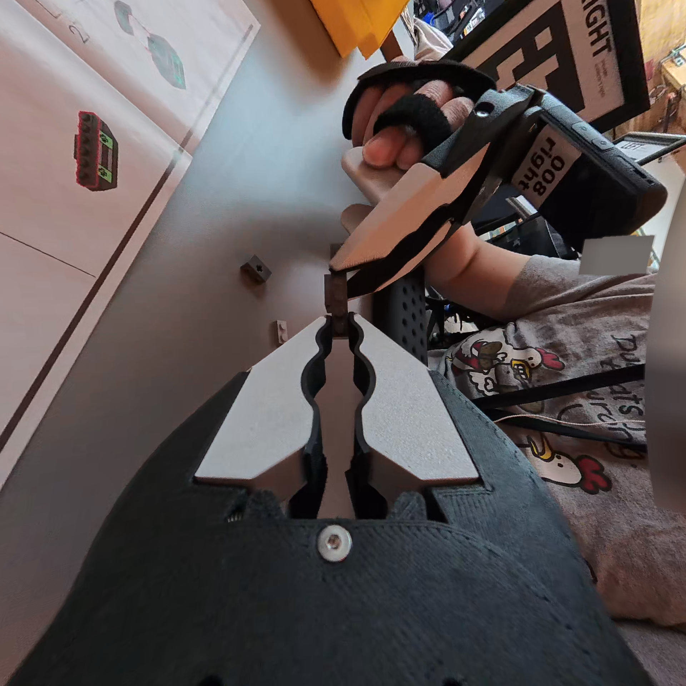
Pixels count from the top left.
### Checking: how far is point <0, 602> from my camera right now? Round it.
9 centimeters.

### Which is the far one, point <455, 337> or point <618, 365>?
Point <455, 337>.

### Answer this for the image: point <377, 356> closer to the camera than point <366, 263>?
Yes.

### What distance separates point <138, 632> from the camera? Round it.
4 centimeters.

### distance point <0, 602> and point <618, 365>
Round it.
47 centimeters.

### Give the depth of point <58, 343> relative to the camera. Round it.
11 centimeters.

